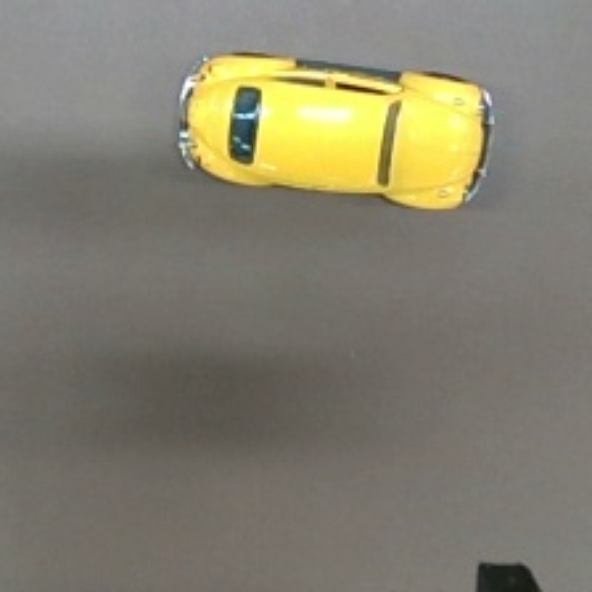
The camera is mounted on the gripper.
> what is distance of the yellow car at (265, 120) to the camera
0.348 m
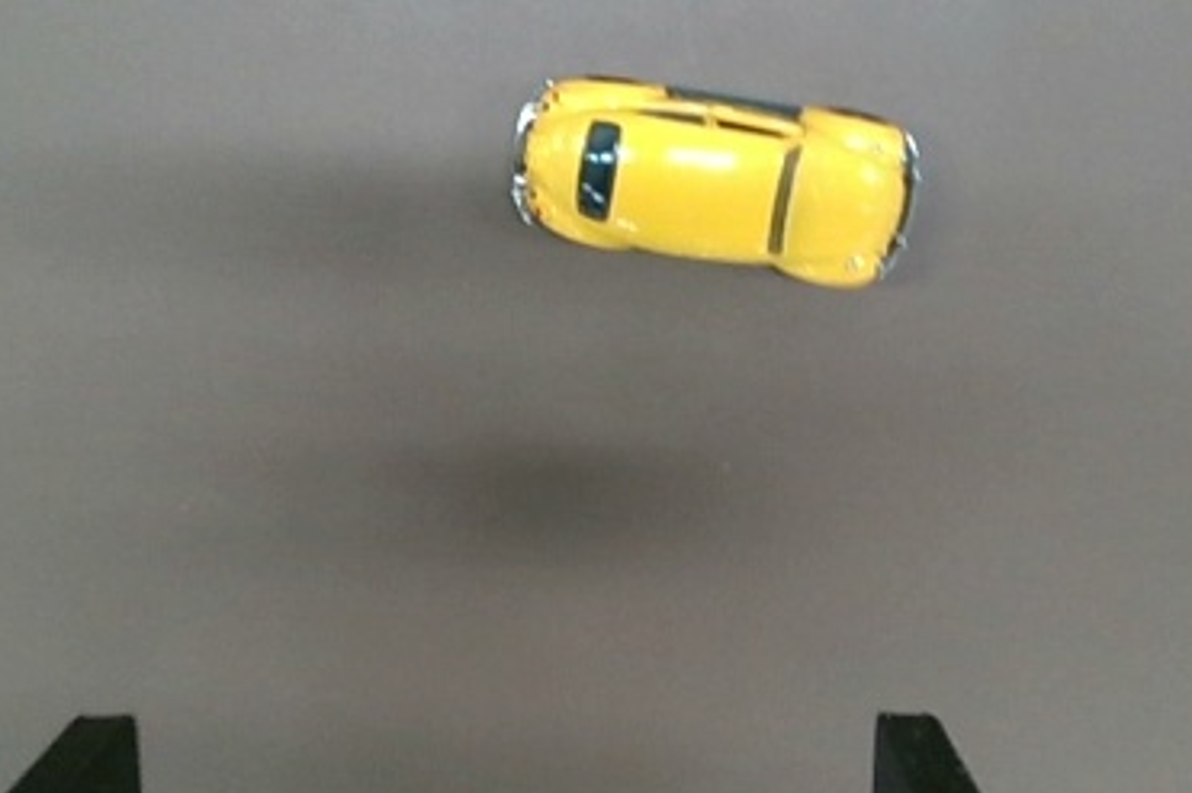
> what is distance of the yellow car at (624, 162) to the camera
0.327 m
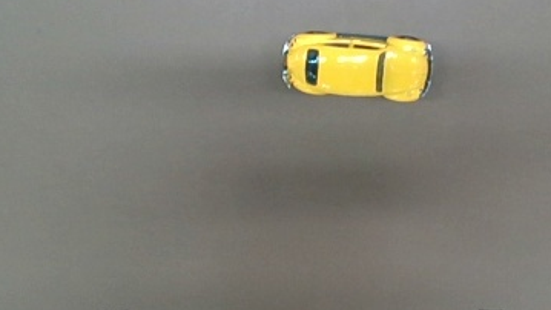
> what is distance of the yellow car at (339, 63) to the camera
0.429 m
